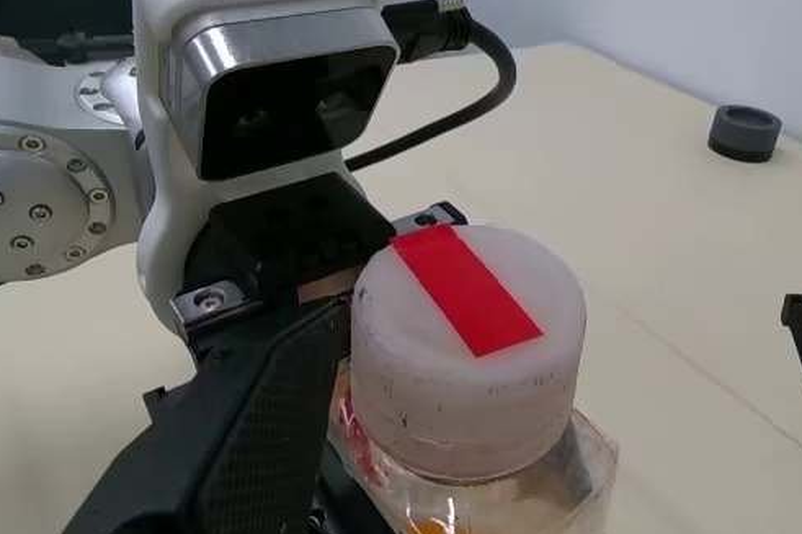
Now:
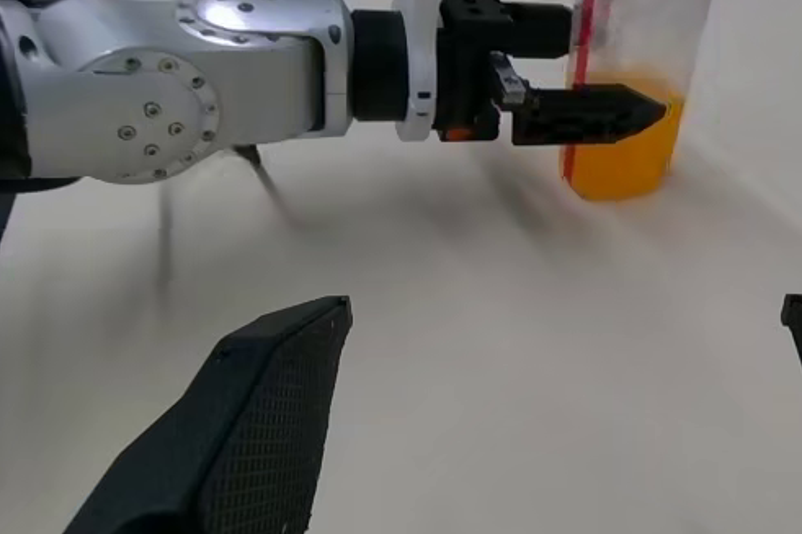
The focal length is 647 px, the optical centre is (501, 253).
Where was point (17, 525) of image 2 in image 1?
out of view
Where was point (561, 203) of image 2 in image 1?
hidden
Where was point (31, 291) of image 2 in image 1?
out of view
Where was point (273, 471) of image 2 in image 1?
on the gripper
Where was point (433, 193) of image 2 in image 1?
hidden
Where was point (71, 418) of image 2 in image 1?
out of view
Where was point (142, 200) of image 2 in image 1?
out of view
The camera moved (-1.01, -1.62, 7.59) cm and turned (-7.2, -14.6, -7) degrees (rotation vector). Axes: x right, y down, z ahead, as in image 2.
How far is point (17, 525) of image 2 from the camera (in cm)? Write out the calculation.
Match in image 1: out of view, so can't triangulate
Depth ≈ 20.6 cm
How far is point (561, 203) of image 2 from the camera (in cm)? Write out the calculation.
Match in image 1: hidden, so can't triangulate
Depth ≈ 34.6 cm
